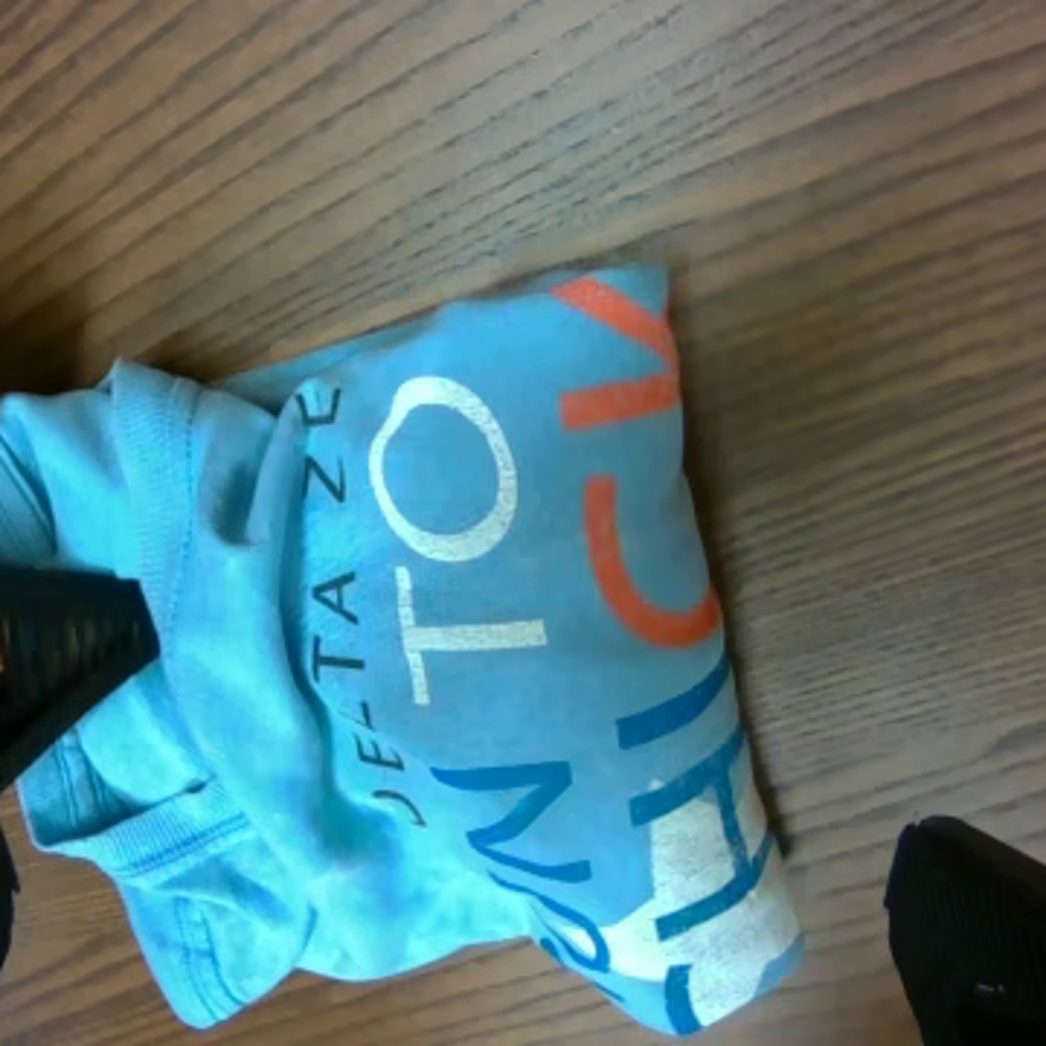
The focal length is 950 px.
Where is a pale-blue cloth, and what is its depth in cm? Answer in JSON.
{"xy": [414, 768], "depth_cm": 23.1}
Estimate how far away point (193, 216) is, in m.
0.247
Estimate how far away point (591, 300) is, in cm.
21.1
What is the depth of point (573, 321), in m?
0.211
